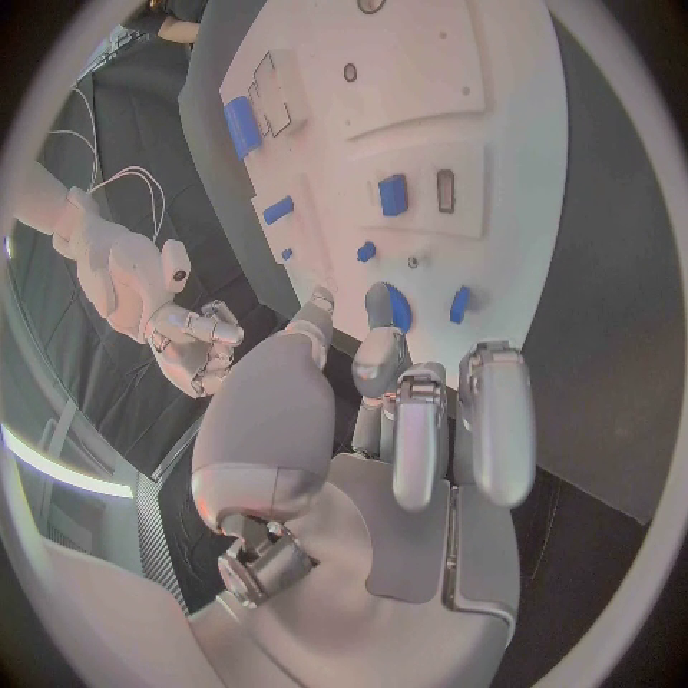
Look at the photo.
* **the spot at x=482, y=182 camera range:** 85 millimeters
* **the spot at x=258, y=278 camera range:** 540 millimeters
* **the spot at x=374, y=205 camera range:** 150 millimeters
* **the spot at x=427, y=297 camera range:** 178 millimeters
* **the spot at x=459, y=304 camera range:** 137 millimeters
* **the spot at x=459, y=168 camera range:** 89 millimeters
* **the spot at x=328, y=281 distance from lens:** 286 millimeters
